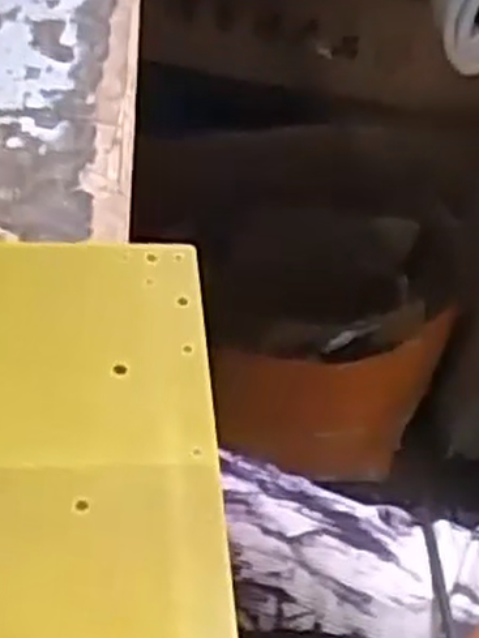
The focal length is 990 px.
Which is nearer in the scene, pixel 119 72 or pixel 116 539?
pixel 116 539

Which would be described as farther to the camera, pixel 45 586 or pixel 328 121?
pixel 328 121

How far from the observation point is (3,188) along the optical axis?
0.428 metres

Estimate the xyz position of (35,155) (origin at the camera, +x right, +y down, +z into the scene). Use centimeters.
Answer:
(-9.2, -7.3, 44.4)

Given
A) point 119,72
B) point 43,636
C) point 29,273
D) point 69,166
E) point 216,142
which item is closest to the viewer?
point 43,636

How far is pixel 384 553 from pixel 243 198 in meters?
0.665

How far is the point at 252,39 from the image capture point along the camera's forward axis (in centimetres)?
93.5

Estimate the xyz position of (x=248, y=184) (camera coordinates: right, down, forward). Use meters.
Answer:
(0.009, -0.145, 1.084)

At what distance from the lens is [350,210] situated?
3.684ft

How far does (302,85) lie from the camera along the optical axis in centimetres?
99.0

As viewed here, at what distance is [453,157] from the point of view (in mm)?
1105

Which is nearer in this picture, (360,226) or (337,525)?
(337,525)

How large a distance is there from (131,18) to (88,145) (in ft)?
0.328

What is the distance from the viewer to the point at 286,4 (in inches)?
35.44

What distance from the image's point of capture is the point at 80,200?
16.87 inches

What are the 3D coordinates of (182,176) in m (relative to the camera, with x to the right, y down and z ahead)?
(-0.063, -0.152, 1.072)

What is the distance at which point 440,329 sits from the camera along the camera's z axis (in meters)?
1.081

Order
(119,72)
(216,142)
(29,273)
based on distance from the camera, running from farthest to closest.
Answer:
1. (216,142)
2. (119,72)
3. (29,273)

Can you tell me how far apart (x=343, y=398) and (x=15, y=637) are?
89.5cm

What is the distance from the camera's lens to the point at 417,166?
1105 mm

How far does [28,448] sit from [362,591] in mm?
196

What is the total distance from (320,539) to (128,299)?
16.9cm

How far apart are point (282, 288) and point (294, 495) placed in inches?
27.07
